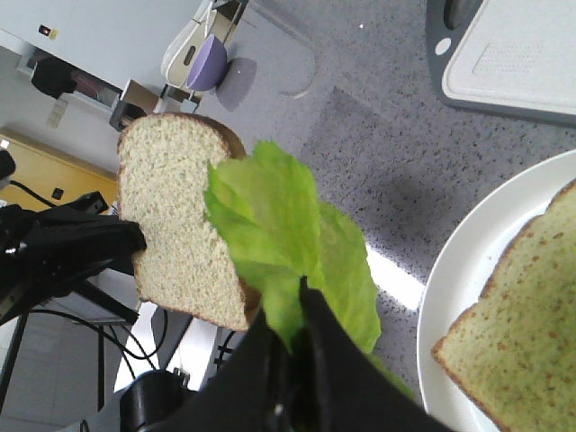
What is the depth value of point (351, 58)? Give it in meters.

Somewhere near 0.524 m.

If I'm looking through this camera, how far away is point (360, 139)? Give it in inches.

Looks like 17.4 in.

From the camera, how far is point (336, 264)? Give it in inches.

Point (336, 264) sits about 5.6 in away.

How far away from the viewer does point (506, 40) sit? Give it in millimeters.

It's 325 mm away.

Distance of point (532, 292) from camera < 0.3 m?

yes

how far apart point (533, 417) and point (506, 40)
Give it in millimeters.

Somewhere around 254 mm.

